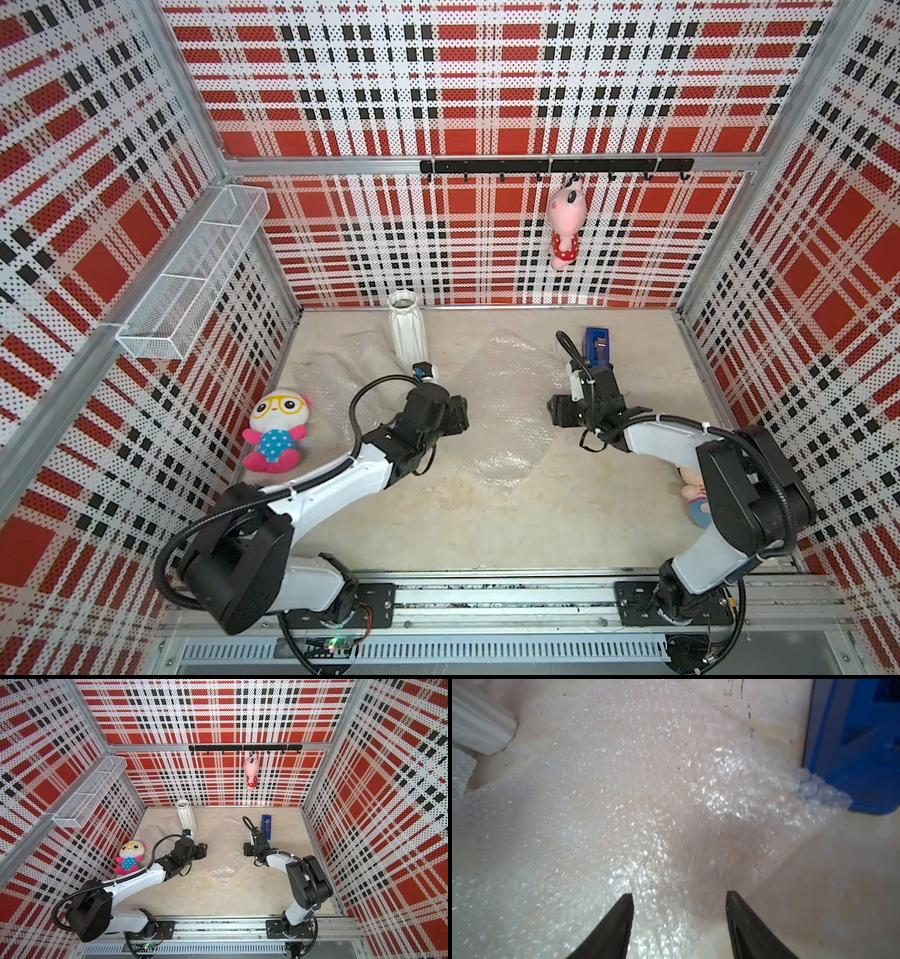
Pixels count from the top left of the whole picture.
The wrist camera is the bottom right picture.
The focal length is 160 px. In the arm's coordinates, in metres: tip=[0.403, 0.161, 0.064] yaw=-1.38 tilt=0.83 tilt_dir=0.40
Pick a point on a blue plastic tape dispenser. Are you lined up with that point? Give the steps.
Blue plastic tape dispenser: at (859, 739)
Where the gripper would land if lowered straight down: (690, 896)
Gap right in the picture ~ 0.114 m
Gap up in the picture ~ 0.090 m
Picture right, in the arm's axes = (cos(yaw), sin(yaw)) = (cos(-1.38), sin(-1.38)) = (0.190, -0.982)
Picture up, in the arm's axes = (-sin(yaw), cos(yaw)) = (0.982, 0.190)
Move = gap right * picture right + gap up * picture up = 0.114 * (0.190, -0.982) + 0.090 * (0.982, 0.190) = (0.110, -0.095) m
Goal = tip + move = (0.403, 0.161) + (0.110, -0.095) = (0.513, 0.066) m
Length of the move = sqrt(0.110**2 + (-0.095)**2) = 0.145 m
Lined up (within 0.02 m)? 0.145 >= 0.02, so no
